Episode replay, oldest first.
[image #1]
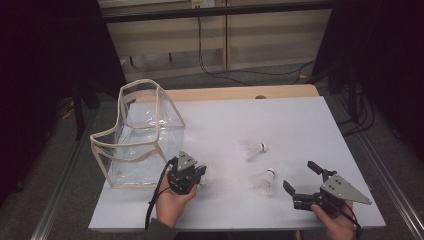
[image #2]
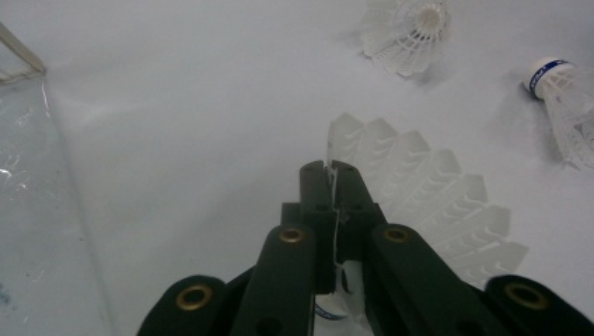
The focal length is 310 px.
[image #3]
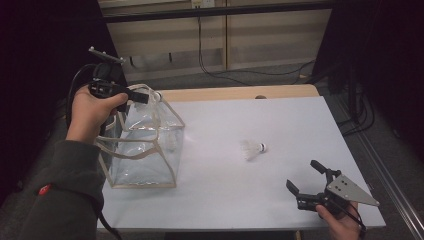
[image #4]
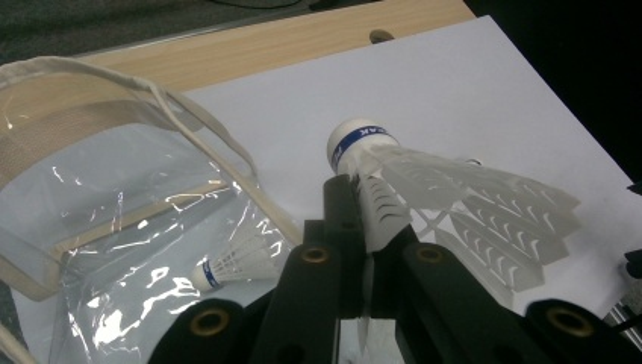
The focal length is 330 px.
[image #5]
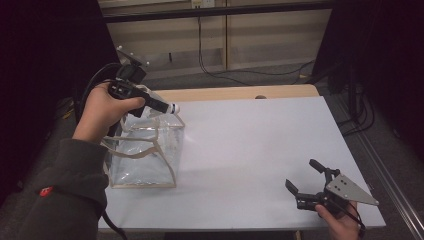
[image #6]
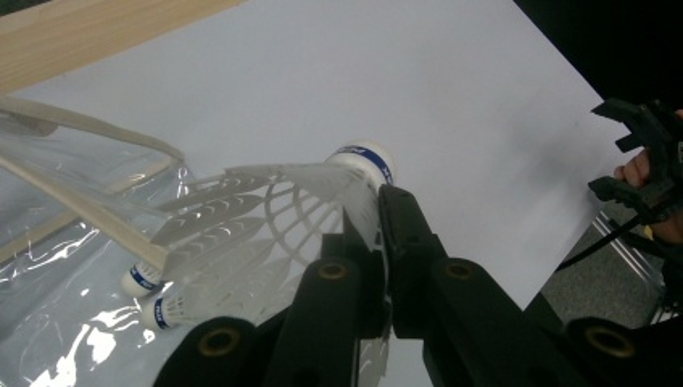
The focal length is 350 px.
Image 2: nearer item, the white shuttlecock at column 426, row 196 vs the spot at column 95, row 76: white shuttlecock at column 426, row 196
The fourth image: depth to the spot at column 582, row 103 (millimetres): 703
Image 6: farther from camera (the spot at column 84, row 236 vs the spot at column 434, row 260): spot at column 84, row 236
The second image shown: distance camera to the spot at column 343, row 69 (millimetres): 233
